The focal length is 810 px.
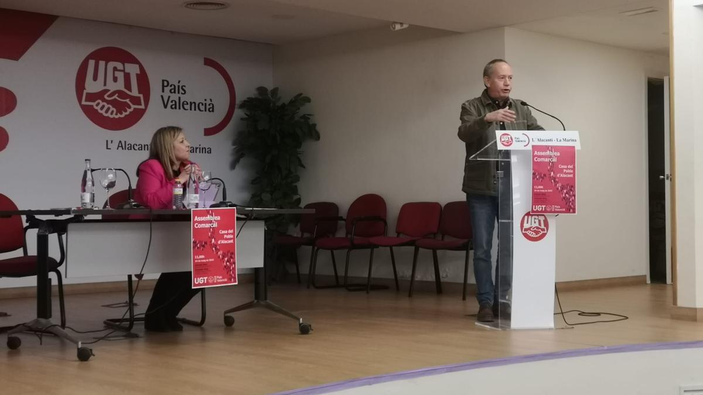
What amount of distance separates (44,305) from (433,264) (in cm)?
435

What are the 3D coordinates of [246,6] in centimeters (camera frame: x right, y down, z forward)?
(-101, -183, 776)

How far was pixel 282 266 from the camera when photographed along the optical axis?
9289mm

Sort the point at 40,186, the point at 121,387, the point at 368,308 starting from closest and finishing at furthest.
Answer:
the point at 121,387 < the point at 368,308 < the point at 40,186

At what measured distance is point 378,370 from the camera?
149 inches

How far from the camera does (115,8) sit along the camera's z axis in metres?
7.78

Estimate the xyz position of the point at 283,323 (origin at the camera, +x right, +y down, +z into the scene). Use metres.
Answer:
(-0.47, 0.88, 5.66)

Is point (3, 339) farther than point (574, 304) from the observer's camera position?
No

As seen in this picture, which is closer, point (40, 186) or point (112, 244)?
point (112, 244)

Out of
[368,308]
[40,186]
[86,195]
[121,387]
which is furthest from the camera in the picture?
[40,186]

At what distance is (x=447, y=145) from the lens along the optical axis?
25.9 ft

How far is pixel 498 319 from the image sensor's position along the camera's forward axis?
5.32 m

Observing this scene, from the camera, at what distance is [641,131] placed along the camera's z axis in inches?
351

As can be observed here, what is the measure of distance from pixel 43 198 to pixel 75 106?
3.26ft

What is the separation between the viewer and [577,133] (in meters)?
4.97

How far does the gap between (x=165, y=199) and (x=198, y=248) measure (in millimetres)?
561

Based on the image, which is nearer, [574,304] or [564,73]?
[574,304]

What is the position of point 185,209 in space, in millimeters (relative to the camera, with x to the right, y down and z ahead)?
(-933, 69, 4539)

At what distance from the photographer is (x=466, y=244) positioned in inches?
280

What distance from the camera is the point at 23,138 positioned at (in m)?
7.84

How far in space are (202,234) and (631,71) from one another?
19.7 feet

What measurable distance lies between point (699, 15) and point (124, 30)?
5.68m

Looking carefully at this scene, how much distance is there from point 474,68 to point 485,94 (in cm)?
219
